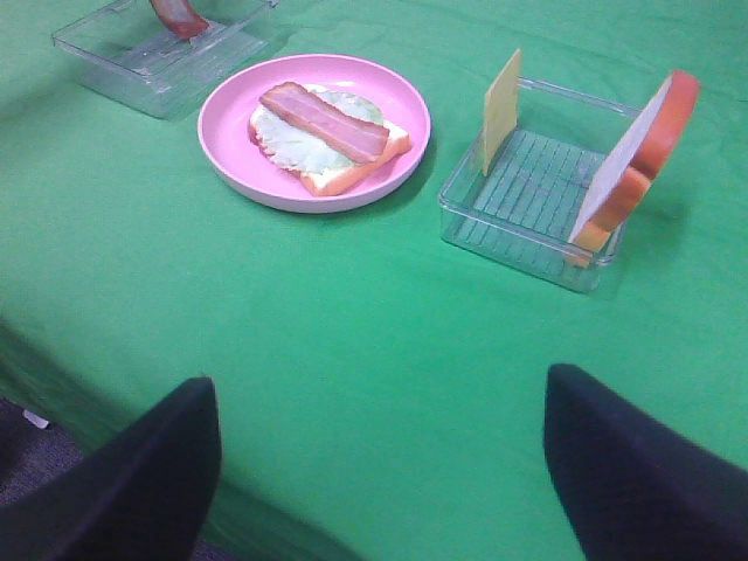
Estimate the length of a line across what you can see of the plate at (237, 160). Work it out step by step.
Actual span ≈ 20.1 cm
Edge pixels: (199, 133), (429, 133)
Apparent span = 429 - 199 = 230 px
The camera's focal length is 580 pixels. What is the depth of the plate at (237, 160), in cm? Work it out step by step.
Distance = focal length * actual span / apparent span = 580 * 20.1 / 230 = 50.7 cm
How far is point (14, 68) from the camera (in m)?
0.609
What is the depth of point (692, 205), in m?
0.508
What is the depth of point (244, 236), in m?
0.466
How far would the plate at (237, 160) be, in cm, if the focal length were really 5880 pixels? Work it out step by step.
Distance = focal length * actual span / apparent span = 5880 * 20.1 / 230 = 513.9 cm
